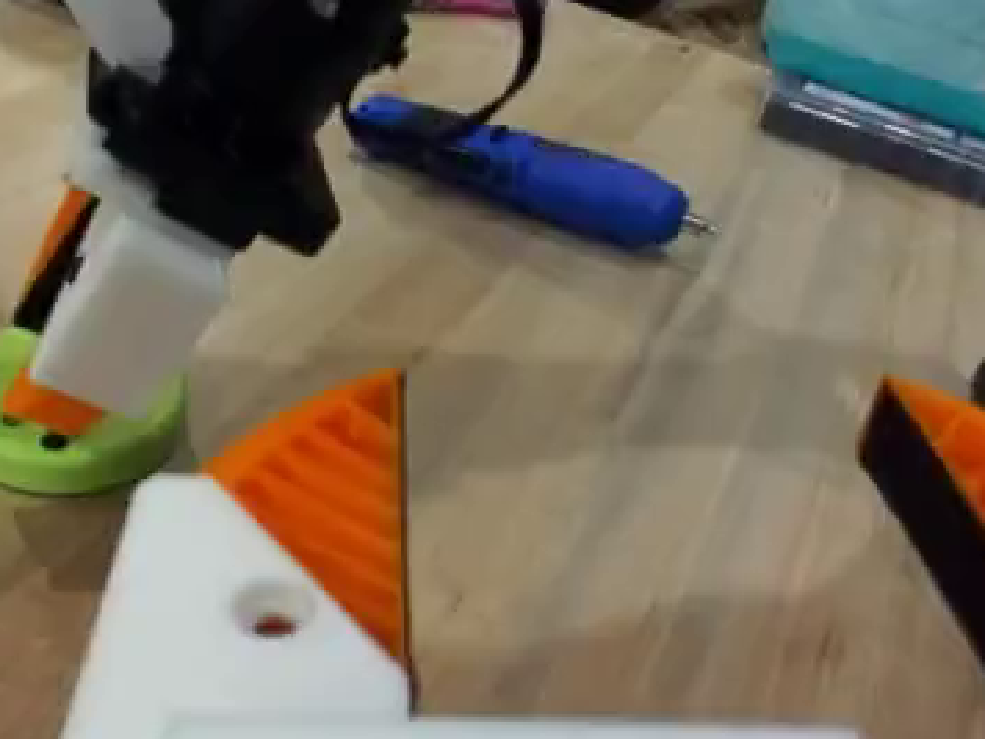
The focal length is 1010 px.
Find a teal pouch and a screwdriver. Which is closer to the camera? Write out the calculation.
Teal pouch: at (895, 26), depth: about 75.8 cm
Screwdriver: at (568, 186), depth: about 57.0 cm
Compare the depths: 57.0 < 75.8
Closer to the camera: screwdriver
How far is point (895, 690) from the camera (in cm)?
36.2
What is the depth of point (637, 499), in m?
0.42
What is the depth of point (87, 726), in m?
0.12
